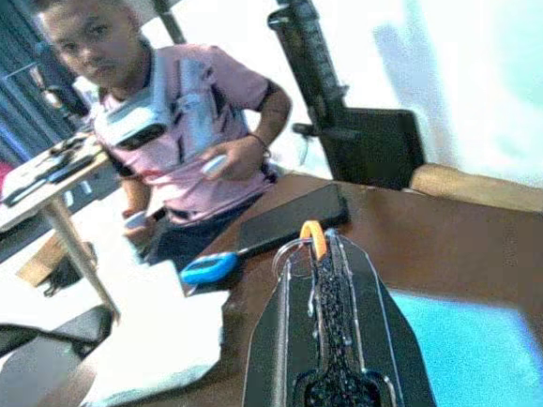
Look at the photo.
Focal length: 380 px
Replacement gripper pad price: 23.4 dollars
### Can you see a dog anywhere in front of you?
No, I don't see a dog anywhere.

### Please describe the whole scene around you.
I'm looking over a dark brown table with a flat black object, something blue and a bright blue sheet-like area on it. A person with gear strapped over their chest is on the left, near another table with dark items on it. Behind them are a pale wall and a dark curtain.

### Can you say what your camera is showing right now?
It shows a person with a device strapped to their chest beside a dark brown table, with a gripper reaching in from the bottom.

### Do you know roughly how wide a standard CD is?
A standard CD is about 12 centimetres across.

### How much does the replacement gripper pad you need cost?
The replacement gripper pad costs 23.4 dollars.

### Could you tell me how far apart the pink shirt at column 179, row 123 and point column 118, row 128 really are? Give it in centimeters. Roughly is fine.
14 centimetres

